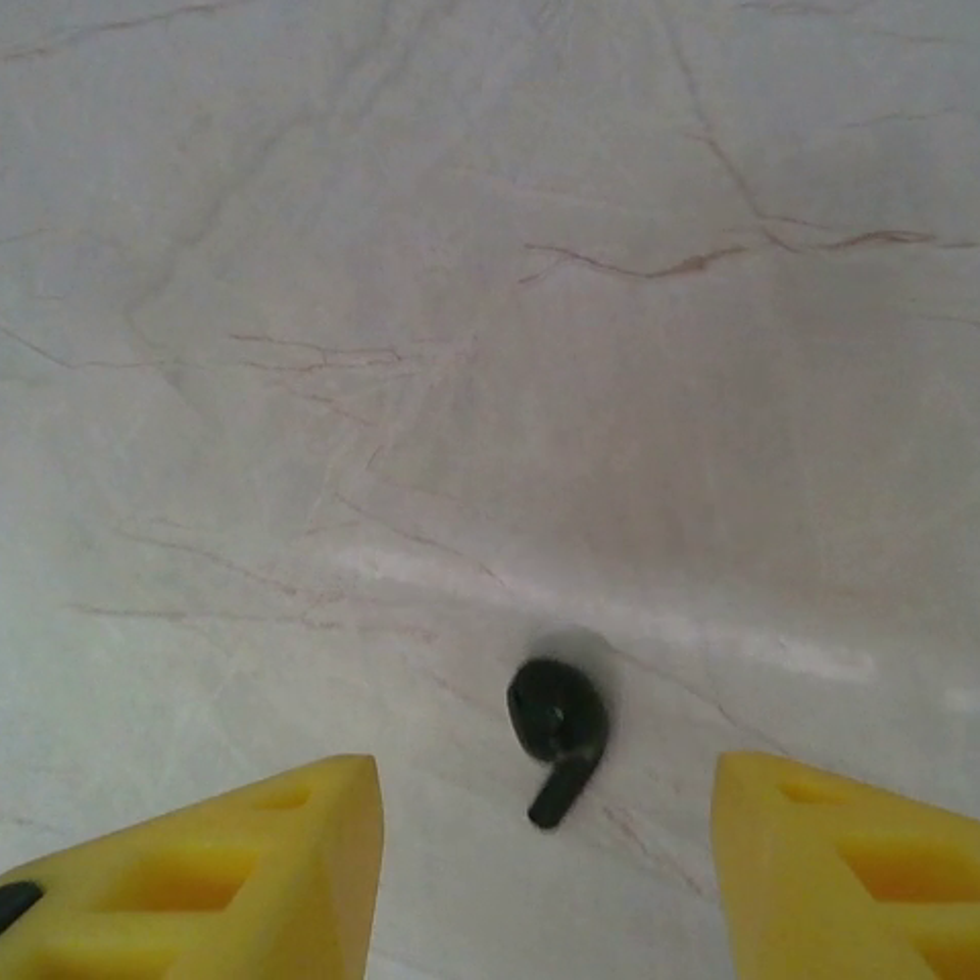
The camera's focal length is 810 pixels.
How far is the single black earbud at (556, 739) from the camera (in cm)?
12.6
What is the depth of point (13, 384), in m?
0.149
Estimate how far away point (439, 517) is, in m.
0.130
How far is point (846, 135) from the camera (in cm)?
9.7
